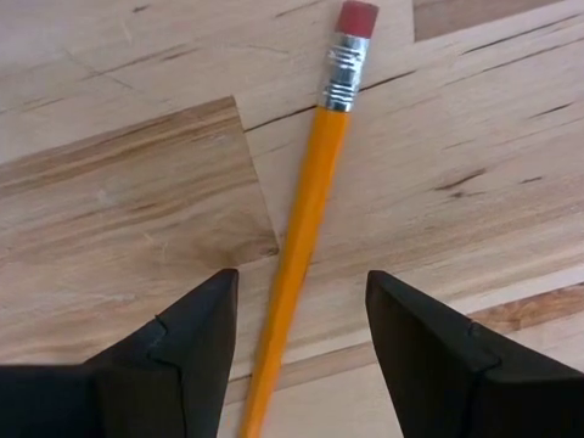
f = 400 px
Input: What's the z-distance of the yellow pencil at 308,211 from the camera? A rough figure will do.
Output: It's 10 cm away.
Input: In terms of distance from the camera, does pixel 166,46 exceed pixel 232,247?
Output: No
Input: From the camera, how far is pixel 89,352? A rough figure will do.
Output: 11 cm from the camera.
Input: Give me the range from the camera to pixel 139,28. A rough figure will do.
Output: The depth is 7 cm.
